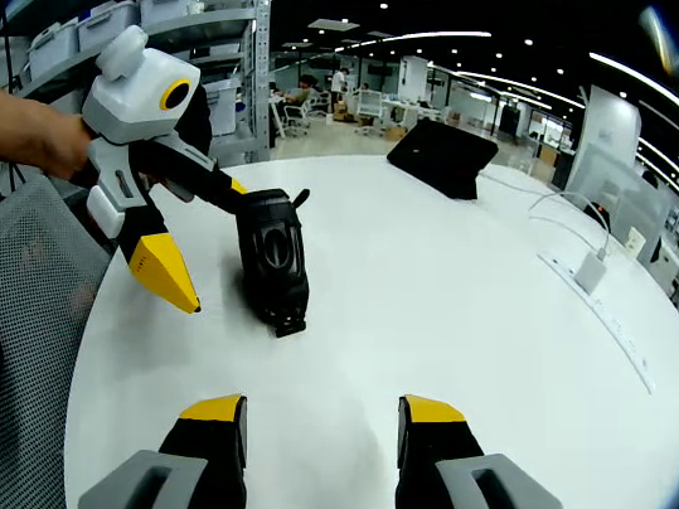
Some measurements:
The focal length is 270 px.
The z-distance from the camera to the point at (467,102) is 4609 millimeters.
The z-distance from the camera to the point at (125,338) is 167 millimeters.
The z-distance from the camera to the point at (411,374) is 176 millimeters.
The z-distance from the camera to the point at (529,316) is 229 millimeters.
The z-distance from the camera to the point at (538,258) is 327 millimeters.
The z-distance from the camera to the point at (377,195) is 422 millimeters.
